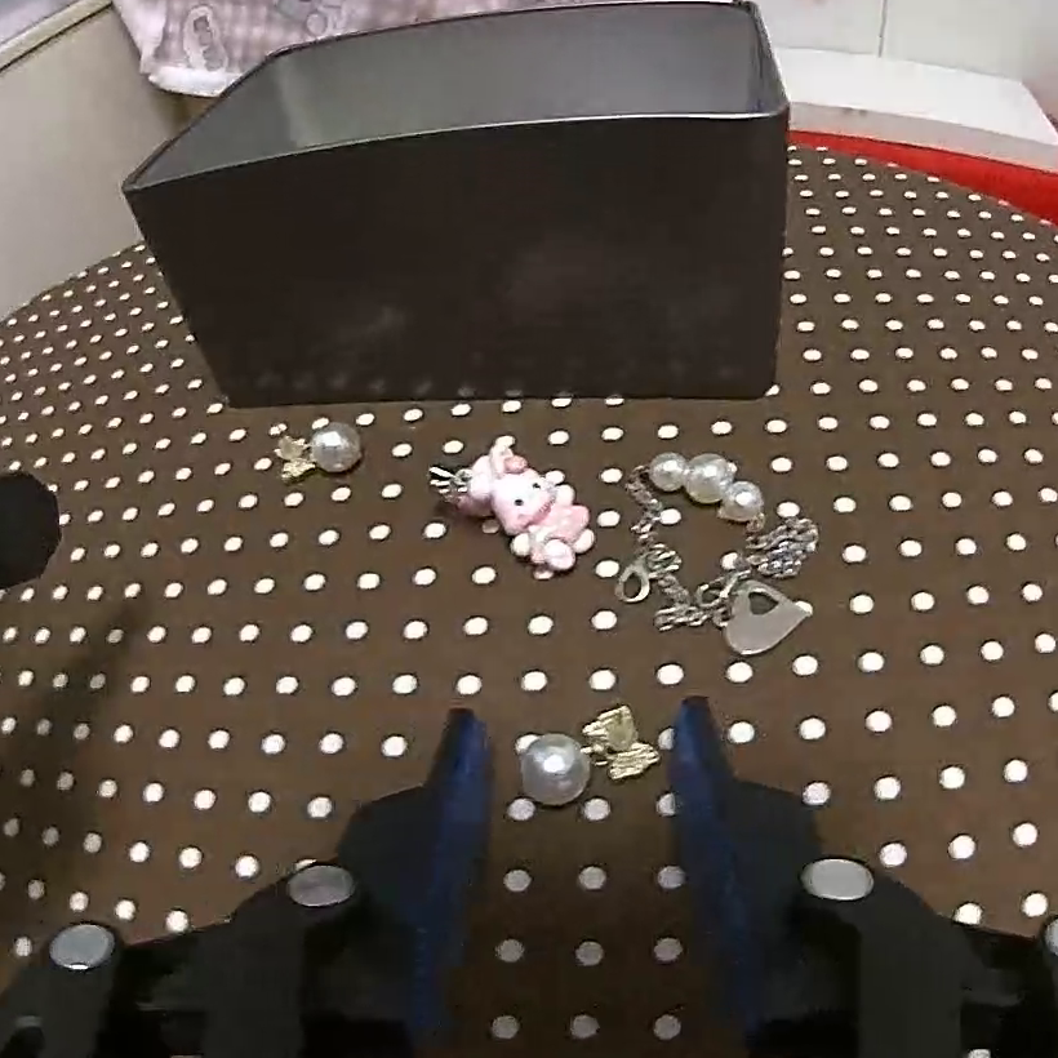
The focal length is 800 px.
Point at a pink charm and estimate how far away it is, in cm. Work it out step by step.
Location: (546, 528)
Opposite edges: (472, 462), (584, 551)
Apparent span = √((584 - 472)² + (551 - 462)²) = 143 px
Real span ≈ 2.8 cm
Distance = focal length · real span / apparent span = 800 · 2.8 / 143 = 15.7 cm
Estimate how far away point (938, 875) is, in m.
0.108
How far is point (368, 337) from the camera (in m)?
0.174
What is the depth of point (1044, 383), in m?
0.172
